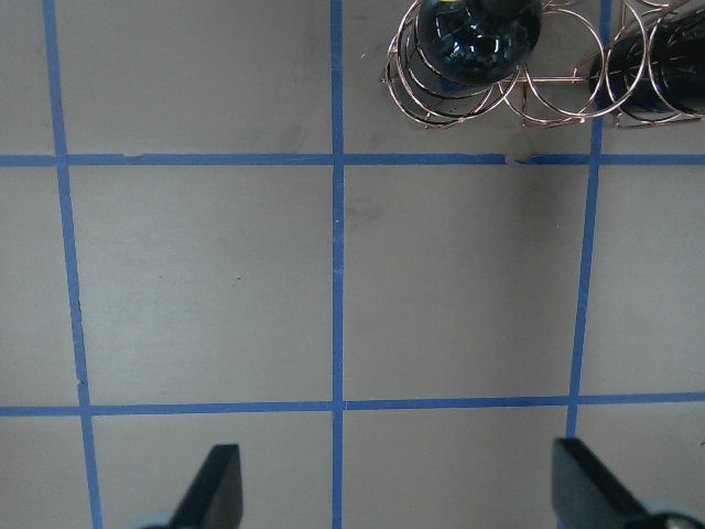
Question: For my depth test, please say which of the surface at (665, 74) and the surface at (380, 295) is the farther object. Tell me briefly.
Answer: the surface at (380, 295)

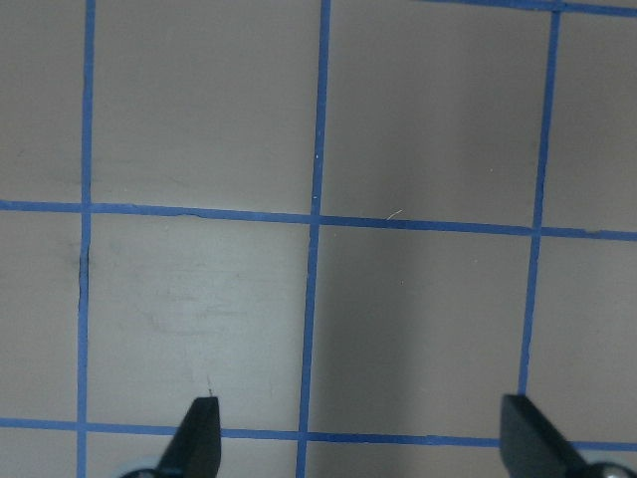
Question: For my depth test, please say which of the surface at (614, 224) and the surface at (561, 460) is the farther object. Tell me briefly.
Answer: the surface at (614, 224)

